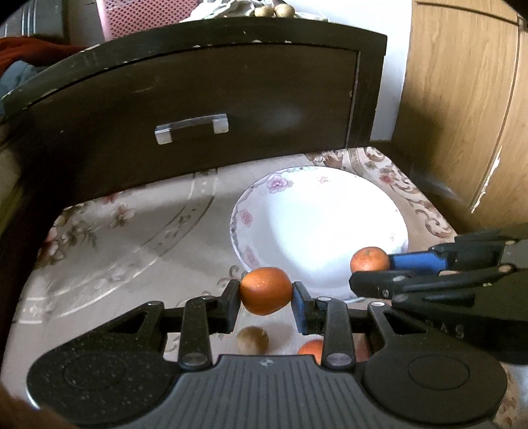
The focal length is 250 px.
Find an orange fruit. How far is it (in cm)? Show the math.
Pixel: (266, 289)
Edge pixels: (255, 269), (276, 311)
Size in the image = √((276 - 255)² + (311 - 269)²) = 47 px
Physical size ≈ 2.8 cm
Distance from the camera = focal length · physical size / size in the image = 250 · 2.8 / 47 = 14.9 cm
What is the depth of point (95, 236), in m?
0.271
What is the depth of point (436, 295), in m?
0.084
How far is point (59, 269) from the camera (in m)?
0.230
